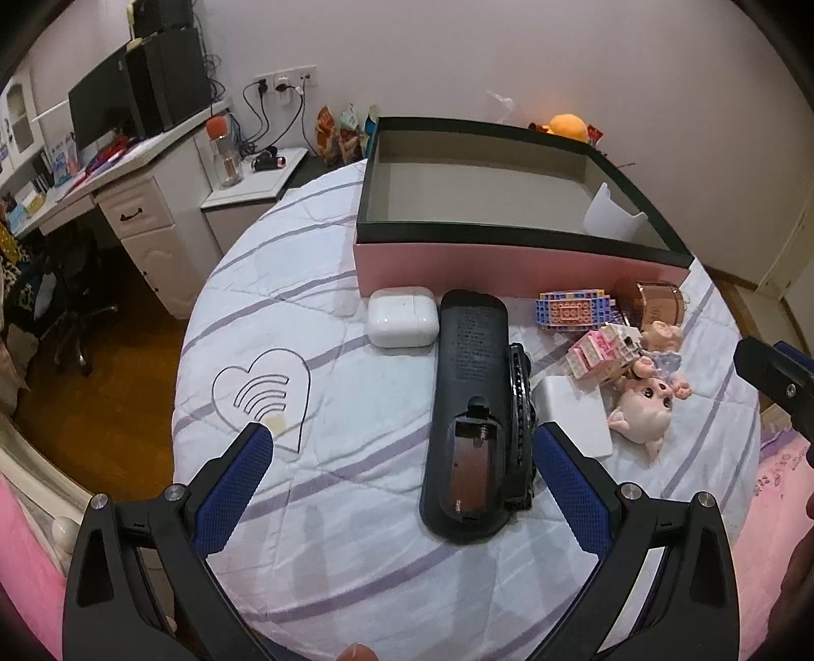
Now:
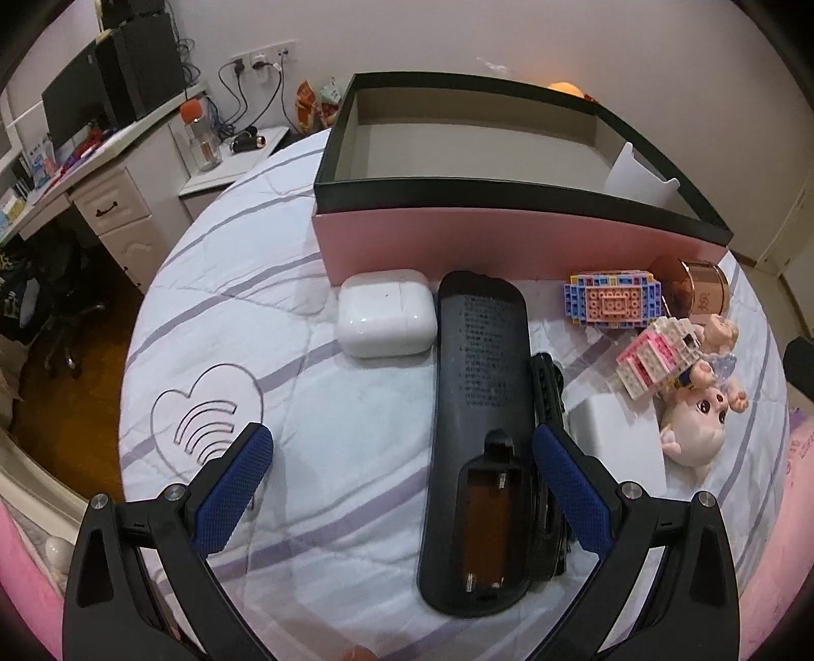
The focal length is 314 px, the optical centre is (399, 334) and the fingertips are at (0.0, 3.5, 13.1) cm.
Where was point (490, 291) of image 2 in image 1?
[478, 303]
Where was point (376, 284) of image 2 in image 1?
[396, 296]
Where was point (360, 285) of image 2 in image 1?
[384, 296]
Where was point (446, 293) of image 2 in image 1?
[447, 305]
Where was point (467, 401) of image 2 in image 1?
[457, 377]
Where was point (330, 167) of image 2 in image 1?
[364, 206]
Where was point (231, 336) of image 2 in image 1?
[283, 329]
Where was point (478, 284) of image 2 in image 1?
[470, 299]
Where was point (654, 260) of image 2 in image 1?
[616, 282]
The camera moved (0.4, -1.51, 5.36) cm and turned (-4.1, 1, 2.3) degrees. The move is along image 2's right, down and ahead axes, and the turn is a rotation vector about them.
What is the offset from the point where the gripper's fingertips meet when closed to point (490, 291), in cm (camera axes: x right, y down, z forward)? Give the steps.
Match in image 1: (478, 303)
Lens distortion: small
With the camera's turn undone = (478, 303) rotated by (4.1, -1, -2.3) degrees = (471, 277)
Parallax in x = 471 - 490 = -19 px
Pixels from centre = 471 - 399 = 72 px
Depth = (focal length * move right - pixels from centre * move ahead) / parallax = (314 * 0.4 - 72 * 5.36) / (-19) = (125.6 - 385.92) / (-19) = -260.32 / (-19) = 13.7 cm
Right of the camera: about 4.1 cm
Down from the camera: about -2.0 cm
Offset = (right, down, depth) - fingertips = (4.1, -2.0, 13.7) - (0.0, 3.5, 13.1) = (4.1, -5.5, 0.6) cm
Would closing now pinch that exact spot? no
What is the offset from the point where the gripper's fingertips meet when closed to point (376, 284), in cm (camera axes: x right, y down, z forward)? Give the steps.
Match in image 1: (396, 296)
Lens distortion: too large to triangulate
Depth by eye: about 13.7 cm
Right of the camera = (x - centre x) * depth / focal length = (376 - 399) * 13.7 / 314 = -1.0 cm
Down from the camera = (y - centre y) * depth / focal length = (284 - 334) * 13.7 / 314 = -2.2 cm
Offset = (right, down, depth) - fingertips = (-1.0, -2.2, 13.7) - (0.0, 3.5, 13.1) = (-1.0, -5.7, 0.6) cm
Would closing now pinch that exact spot? no
